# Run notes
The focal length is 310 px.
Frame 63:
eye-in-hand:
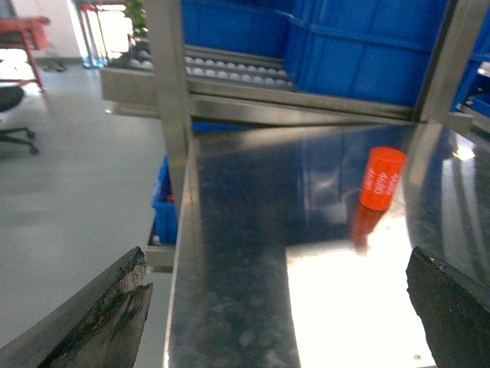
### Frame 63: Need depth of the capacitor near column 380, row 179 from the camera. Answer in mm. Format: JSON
{"estimate_mm": 432}

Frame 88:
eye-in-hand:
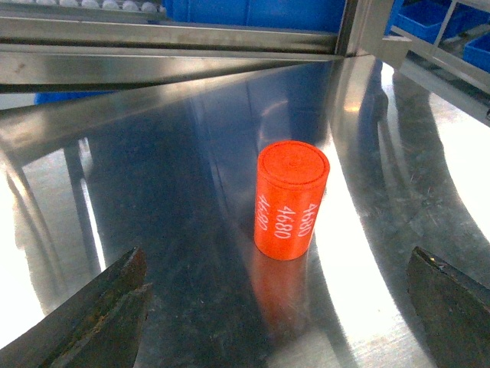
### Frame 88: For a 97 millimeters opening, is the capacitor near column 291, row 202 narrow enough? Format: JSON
{"estimate": true}

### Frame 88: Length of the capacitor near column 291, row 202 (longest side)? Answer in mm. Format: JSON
{"estimate_mm": 94}

